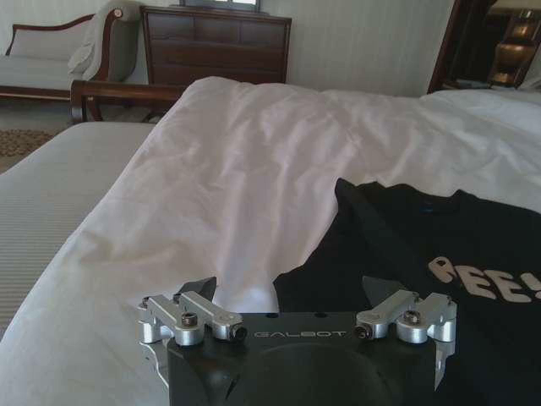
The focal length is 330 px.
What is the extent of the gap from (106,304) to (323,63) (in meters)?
3.372

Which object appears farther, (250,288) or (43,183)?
(43,183)

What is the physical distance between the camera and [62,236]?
0.694m

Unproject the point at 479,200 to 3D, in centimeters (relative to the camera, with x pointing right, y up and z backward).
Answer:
(35.8, 1.3, -56.9)

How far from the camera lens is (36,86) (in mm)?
2449

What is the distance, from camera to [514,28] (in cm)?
206.1

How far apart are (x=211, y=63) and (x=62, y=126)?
125.4 cm

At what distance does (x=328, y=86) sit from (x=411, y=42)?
2.902ft

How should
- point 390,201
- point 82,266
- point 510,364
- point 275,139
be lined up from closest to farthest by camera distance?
point 510,364
point 82,266
point 390,201
point 275,139

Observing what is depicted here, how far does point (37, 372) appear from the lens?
0.761ft

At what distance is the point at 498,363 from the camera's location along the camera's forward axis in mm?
282

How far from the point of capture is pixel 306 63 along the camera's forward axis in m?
3.227

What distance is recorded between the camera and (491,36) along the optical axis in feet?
9.813

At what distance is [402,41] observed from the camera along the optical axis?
3.206m

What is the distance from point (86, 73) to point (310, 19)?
1969 mm

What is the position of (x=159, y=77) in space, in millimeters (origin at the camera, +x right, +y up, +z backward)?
(-924, 1074, -2735)

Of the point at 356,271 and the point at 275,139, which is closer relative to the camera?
the point at 356,271

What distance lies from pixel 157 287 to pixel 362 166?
1.637 feet

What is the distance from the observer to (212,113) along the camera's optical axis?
0.941 metres

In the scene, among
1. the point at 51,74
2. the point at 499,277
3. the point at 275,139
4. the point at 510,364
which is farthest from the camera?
the point at 51,74

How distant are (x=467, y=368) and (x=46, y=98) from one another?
3.059 m

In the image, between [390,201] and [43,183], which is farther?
[43,183]

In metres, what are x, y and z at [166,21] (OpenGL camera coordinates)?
(-0.804, 1.432, -2.545)
